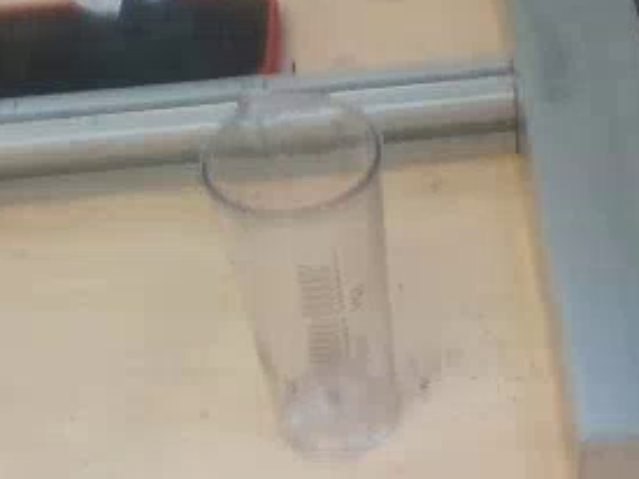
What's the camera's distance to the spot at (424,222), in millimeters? approximately 543 mm
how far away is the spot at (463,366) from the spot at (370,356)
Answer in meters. approximately 0.056 m
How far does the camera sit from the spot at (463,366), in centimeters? approximately 48.8 cm
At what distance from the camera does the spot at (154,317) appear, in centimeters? approximately 52.5 cm
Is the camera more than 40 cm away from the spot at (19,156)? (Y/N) Y
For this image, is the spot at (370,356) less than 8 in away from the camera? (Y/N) N
